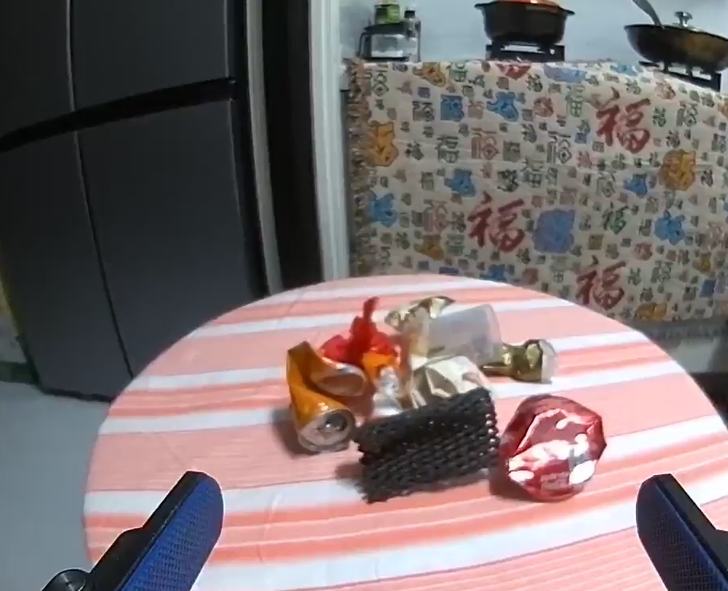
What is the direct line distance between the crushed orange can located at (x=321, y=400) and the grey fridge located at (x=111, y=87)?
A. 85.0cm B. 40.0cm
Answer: A. 85.0cm
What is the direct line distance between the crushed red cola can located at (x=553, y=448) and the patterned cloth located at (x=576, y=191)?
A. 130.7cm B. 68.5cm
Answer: B. 68.5cm
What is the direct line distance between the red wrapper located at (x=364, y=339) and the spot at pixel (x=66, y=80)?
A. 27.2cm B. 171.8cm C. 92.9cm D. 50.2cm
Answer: C. 92.9cm
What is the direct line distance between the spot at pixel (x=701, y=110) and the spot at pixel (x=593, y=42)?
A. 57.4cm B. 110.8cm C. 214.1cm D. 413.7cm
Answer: A. 57.4cm
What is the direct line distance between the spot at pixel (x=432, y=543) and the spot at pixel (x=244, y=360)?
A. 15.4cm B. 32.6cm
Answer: B. 32.6cm
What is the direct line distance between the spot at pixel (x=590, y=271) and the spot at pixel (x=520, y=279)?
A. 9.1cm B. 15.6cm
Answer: B. 15.6cm
